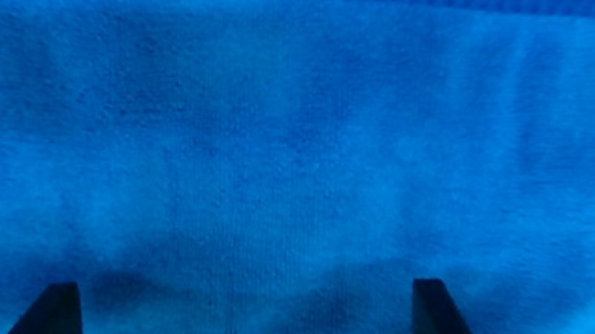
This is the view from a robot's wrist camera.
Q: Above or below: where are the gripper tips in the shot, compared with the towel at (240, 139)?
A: below
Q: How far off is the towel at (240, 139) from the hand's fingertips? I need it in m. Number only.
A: 0.048
